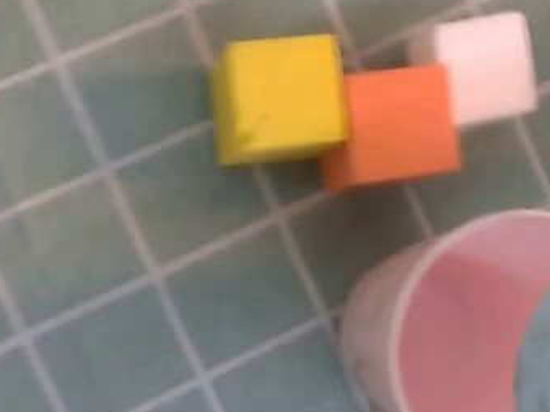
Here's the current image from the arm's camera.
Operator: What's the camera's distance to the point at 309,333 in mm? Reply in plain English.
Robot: About 343mm.
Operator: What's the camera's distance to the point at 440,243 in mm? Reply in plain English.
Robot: About 265mm.
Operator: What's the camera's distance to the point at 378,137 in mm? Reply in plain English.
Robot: About 312mm.
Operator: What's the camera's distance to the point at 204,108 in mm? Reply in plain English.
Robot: About 345mm.
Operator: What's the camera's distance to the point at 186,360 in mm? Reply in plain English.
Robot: About 333mm.
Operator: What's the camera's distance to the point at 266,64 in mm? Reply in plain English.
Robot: About 311mm.
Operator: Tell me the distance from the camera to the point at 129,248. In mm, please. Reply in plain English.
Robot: The point at 129,248 sits about 334mm away.
